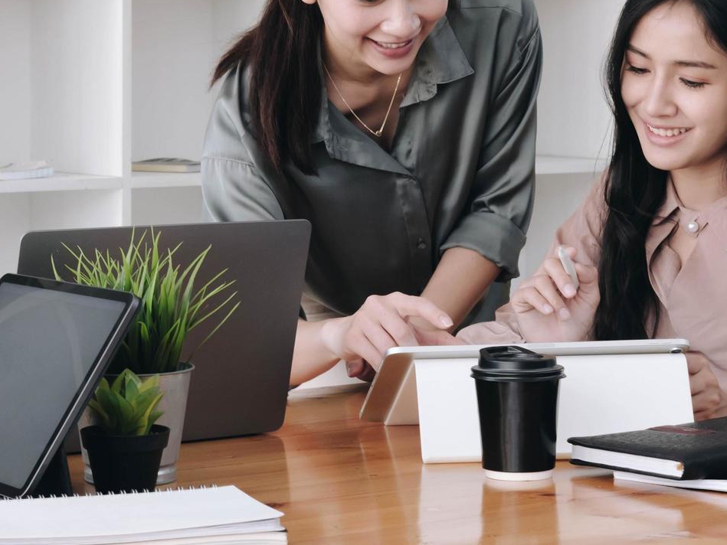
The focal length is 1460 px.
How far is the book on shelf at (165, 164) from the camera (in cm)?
303.3
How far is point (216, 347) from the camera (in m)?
1.44
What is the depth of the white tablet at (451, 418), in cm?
134.7
